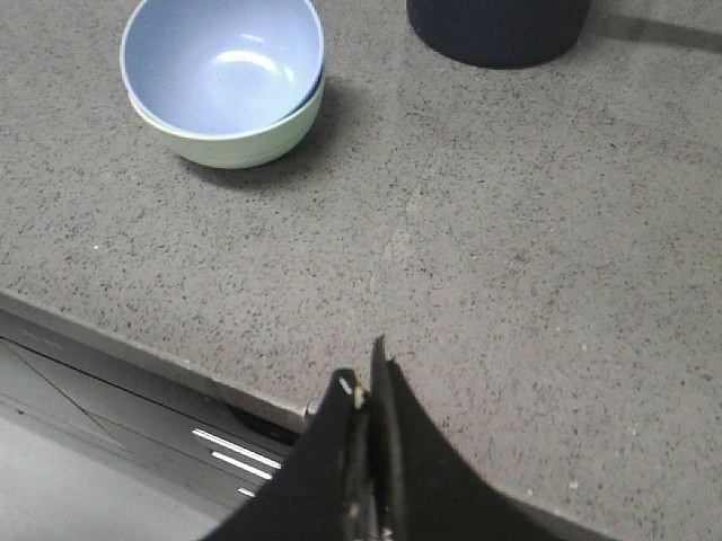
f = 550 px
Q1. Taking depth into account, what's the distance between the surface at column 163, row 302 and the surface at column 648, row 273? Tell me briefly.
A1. It comes to 30.2 centimeters.

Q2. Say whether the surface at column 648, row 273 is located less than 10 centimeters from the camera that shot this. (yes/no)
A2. No.

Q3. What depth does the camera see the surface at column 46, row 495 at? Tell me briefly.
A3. Estimated at 104.0 centimeters.

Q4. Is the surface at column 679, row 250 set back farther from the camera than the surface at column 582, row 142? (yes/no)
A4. No.

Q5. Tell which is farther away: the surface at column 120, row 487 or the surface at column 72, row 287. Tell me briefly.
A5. The surface at column 120, row 487 is deeper.

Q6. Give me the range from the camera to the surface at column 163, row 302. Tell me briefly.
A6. Approximately 34.3 centimeters.

